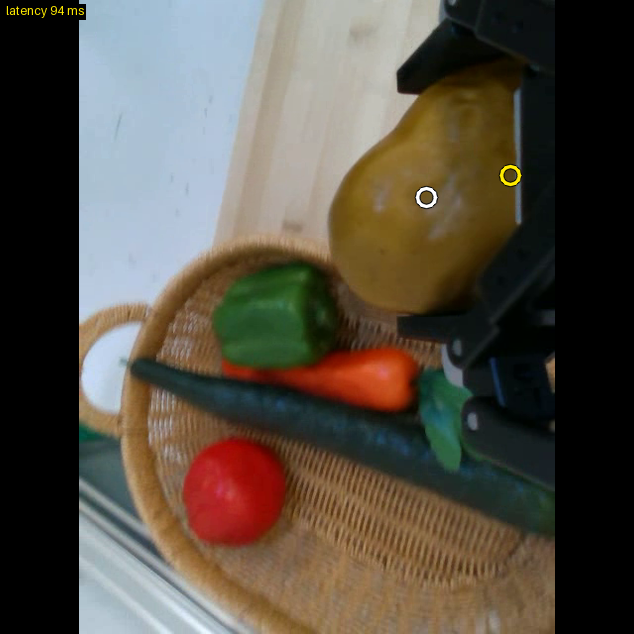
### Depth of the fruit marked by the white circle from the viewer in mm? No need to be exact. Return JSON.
{"estimate_mm": 151}

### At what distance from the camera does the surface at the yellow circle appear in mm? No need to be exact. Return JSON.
{"estimate_mm": 145}

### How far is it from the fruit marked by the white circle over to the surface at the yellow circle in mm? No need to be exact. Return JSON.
{"estimate_mm": 20}

